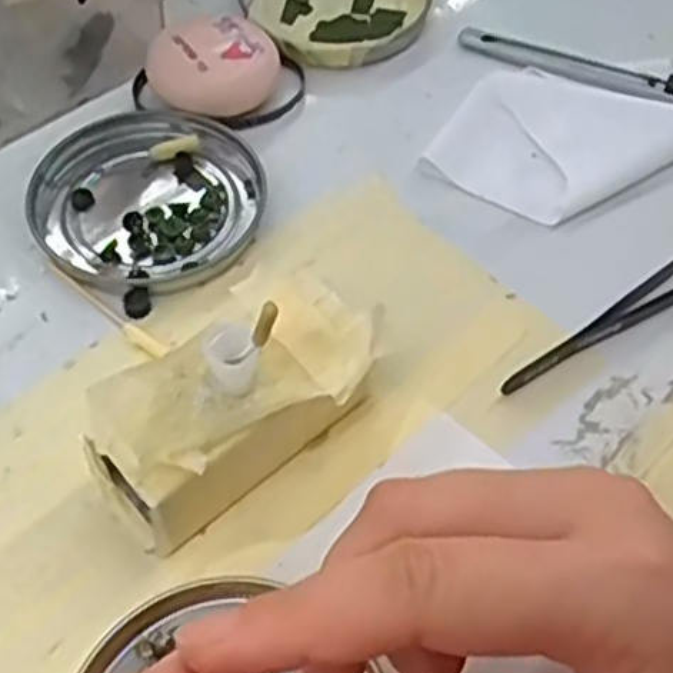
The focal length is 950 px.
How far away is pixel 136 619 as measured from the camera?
242 millimetres

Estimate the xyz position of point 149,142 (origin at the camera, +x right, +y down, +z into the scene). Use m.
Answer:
(-0.069, -0.072, 0.352)

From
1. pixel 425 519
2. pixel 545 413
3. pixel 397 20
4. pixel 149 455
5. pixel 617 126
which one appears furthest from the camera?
pixel 397 20

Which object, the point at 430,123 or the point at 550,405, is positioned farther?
the point at 430,123

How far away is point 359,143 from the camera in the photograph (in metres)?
0.353

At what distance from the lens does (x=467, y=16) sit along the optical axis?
39.4 cm

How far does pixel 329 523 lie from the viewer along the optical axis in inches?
10.60

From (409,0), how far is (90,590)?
0.270 meters

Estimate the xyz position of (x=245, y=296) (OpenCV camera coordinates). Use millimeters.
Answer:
(-26, -12, 275)

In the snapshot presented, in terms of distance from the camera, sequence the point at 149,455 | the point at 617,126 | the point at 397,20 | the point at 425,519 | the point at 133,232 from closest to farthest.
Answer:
the point at 425,519, the point at 149,455, the point at 133,232, the point at 617,126, the point at 397,20

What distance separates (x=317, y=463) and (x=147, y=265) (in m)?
0.093

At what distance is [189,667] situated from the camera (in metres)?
0.175

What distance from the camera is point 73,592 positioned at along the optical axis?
0.841 ft

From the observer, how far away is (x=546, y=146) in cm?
35.4

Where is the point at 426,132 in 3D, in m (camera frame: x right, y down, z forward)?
(0.034, -0.077, 0.357)

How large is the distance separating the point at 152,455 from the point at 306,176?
137mm

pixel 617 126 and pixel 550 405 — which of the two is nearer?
pixel 550 405

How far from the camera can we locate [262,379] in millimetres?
257

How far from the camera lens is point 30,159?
1.130ft

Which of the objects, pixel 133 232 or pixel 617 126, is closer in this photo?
pixel 133 232

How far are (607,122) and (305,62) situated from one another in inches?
4.71

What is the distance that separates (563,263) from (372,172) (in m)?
0.076

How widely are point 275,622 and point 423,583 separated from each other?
0.090 feet
